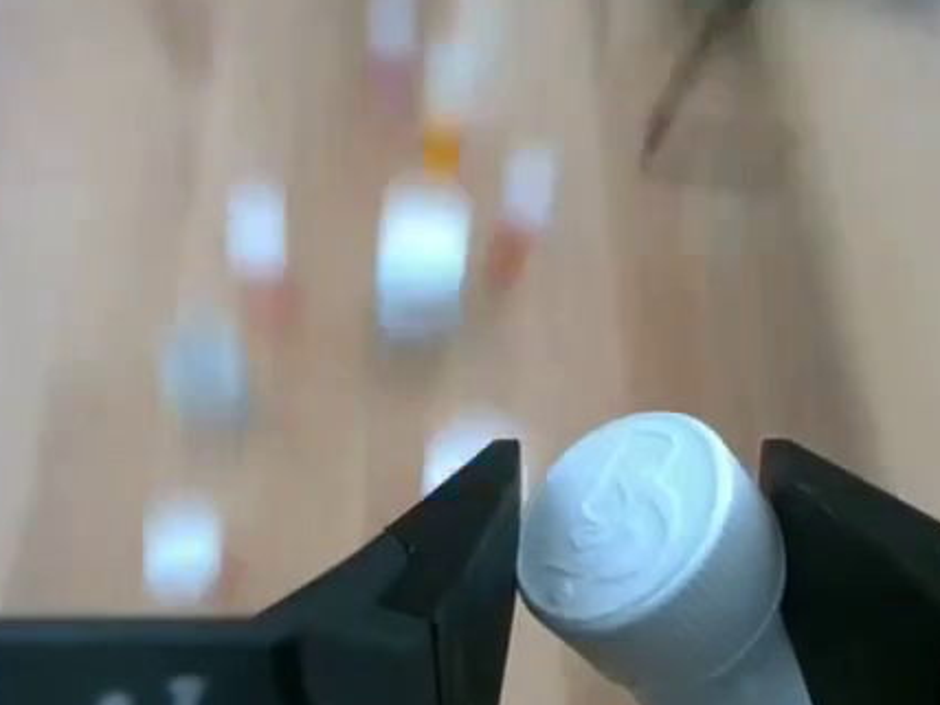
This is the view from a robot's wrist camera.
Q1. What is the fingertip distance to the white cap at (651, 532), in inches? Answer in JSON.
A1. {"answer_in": 0.9}

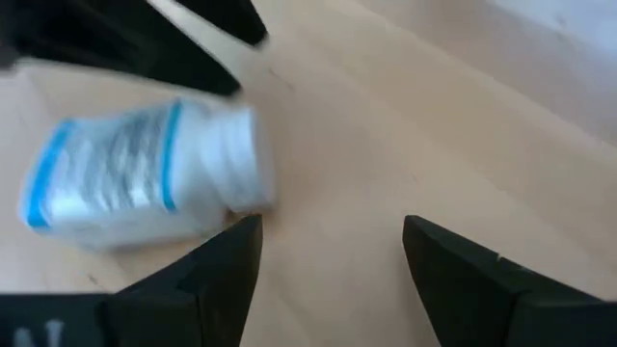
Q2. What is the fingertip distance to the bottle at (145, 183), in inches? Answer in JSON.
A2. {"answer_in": 2.6}

